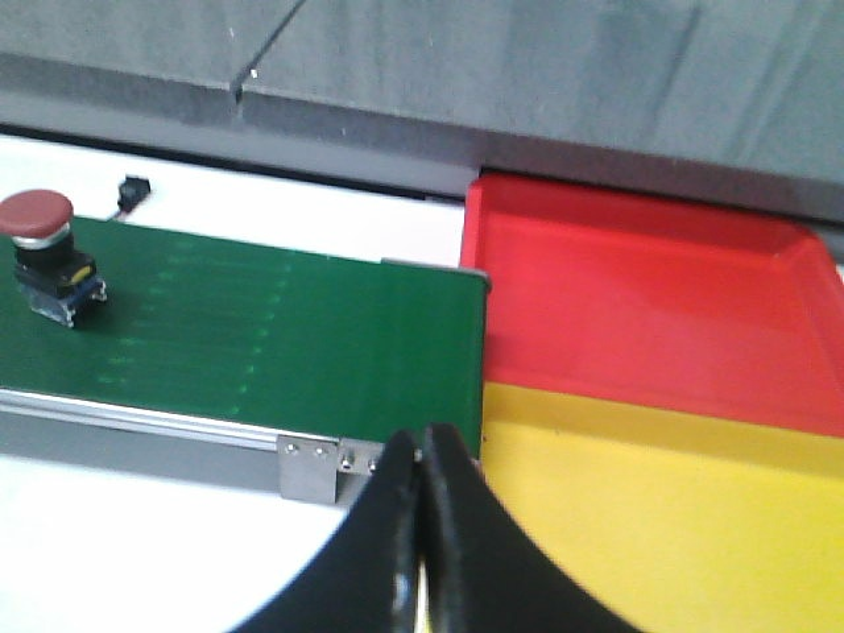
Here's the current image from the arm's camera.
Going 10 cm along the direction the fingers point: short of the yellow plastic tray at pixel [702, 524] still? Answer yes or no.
Yes.

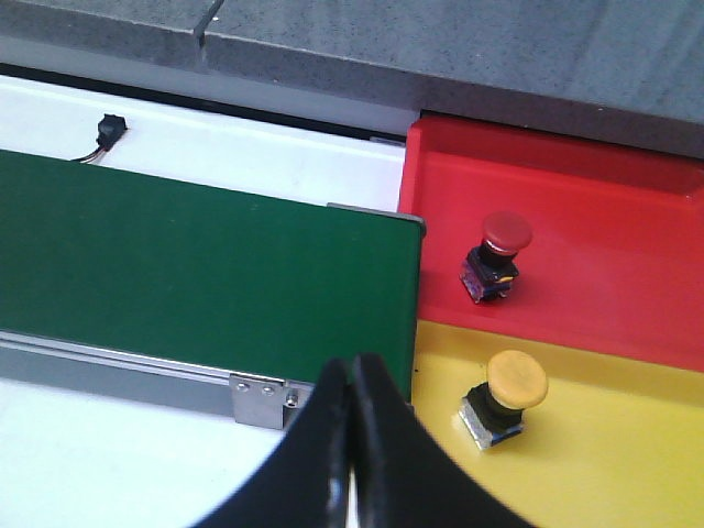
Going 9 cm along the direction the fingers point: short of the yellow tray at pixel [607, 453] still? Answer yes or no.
Yes.

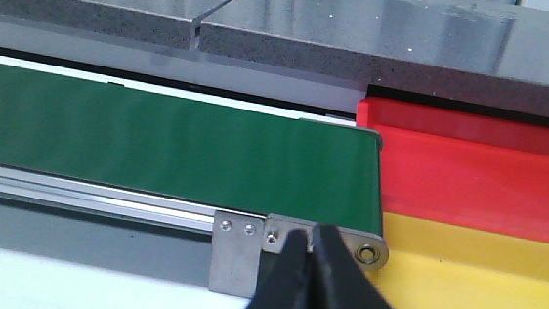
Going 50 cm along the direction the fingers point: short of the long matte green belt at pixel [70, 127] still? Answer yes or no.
No.

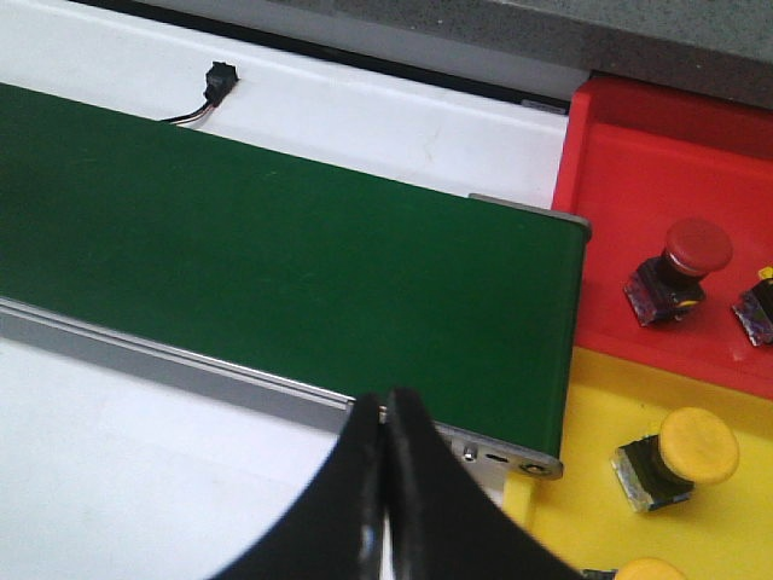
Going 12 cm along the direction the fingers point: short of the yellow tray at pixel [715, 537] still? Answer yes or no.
Yes.

